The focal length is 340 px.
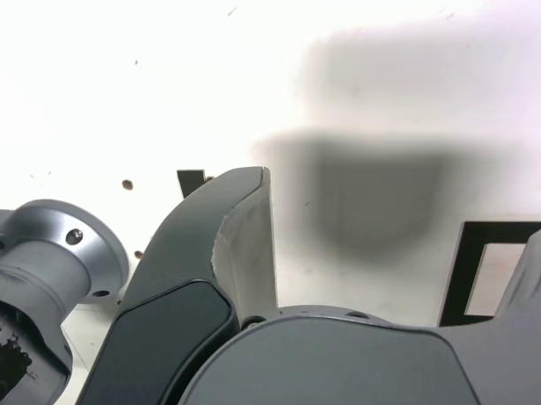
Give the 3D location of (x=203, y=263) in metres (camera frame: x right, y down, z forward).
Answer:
(-0.015, 0.014, 0.077)

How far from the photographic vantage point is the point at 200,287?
72 millimetres

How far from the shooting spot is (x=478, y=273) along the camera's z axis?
0.808ft

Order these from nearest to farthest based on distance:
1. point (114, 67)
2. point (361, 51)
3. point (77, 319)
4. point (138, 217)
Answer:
1. point (361, 51)
2. point (114, 67)
3. point (138, 217)
4. point (77, 319)

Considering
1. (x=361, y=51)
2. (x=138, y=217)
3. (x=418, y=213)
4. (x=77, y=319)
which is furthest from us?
(x=77, y=319)

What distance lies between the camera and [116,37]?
0.637 feet

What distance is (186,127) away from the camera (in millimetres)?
218

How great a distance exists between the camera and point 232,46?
0.189 meters

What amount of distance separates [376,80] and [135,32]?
0.138m

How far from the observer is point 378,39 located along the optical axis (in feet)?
0.583

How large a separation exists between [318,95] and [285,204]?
0.077 metres

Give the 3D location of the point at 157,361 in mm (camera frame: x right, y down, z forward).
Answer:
(-20, 28, 60)

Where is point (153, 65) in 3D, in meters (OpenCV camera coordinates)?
(-0.069, -0.081, 0.200)

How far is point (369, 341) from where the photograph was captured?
0.183 ft

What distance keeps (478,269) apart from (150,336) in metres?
0.249

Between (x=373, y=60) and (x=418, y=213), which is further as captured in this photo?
(x=418, y=213)

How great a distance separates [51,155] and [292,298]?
21.2cm

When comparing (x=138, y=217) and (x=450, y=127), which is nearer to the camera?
(x=450, y=127)

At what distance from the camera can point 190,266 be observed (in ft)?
0.253

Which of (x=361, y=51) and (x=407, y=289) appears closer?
(x=361, y=51)

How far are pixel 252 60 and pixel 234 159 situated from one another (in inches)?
2.48

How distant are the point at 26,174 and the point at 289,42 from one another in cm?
21.7

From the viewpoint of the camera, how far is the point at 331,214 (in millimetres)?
237
